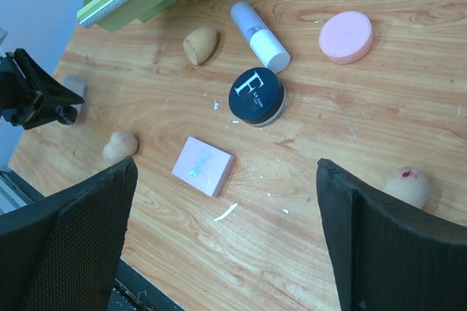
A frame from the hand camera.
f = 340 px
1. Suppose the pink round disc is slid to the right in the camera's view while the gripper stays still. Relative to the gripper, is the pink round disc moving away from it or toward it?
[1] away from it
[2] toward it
1
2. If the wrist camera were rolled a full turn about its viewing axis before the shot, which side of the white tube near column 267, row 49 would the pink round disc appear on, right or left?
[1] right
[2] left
1
